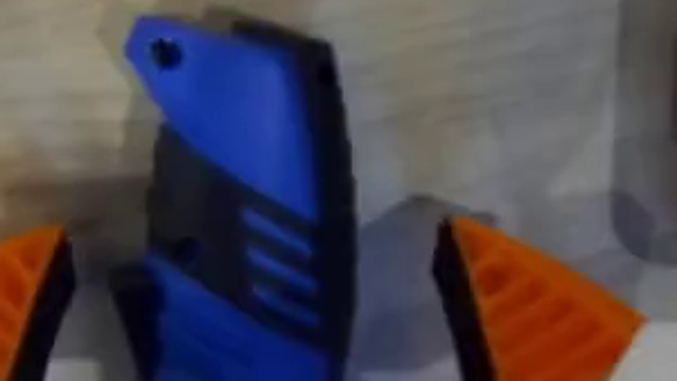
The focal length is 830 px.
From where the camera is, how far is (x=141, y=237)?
207mm

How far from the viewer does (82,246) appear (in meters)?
0.204

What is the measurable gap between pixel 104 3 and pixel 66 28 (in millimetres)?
11

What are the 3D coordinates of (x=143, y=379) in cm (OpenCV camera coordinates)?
(-4.8, 4.6, 19.6)

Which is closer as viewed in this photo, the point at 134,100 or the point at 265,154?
the point at 265,154

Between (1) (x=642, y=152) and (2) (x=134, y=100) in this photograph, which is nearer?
(2) (x=134, y=100)

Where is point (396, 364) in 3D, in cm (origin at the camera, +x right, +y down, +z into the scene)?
(1.5, 4.8, 23.1)

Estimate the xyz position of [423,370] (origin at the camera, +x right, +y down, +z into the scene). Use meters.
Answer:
(0.023, 0.050, 0.233)

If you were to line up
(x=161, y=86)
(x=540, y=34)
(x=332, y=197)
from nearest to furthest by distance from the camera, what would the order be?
(x=161, y=86) < (x=332, y=197) < (x=540, y=34)

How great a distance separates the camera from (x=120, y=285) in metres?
0.200

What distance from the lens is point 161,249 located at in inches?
7.61

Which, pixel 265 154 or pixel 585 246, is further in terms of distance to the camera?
pixel 585 246

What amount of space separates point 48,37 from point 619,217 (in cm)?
15.6

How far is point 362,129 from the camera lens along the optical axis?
212 millimetres

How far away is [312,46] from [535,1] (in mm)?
63

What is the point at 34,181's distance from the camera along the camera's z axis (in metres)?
0.198

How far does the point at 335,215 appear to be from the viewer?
0.193 meters

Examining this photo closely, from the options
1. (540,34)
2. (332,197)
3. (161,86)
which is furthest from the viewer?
(540,34)

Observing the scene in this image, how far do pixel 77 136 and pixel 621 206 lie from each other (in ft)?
0.472

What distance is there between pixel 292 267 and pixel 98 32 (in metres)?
0.074

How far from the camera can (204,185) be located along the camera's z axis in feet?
0.563

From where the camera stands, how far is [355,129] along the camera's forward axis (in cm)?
21.2
